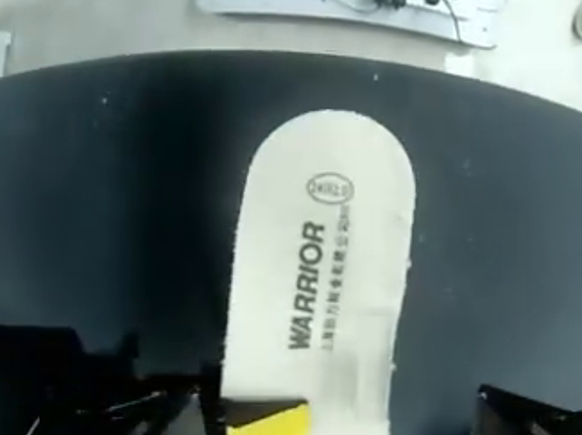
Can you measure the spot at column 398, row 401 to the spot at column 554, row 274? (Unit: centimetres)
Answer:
21.2 centimetres.
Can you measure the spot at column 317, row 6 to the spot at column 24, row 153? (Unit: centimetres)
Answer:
75.7 centimetres.
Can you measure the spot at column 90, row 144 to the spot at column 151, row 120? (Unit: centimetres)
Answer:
6.6 centimetres.
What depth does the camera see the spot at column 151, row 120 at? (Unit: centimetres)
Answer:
29.6 centimetres.
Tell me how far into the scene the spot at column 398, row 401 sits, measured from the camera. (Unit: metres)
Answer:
0.358 metres.
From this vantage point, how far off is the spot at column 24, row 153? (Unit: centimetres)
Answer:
31.3 centimetres.
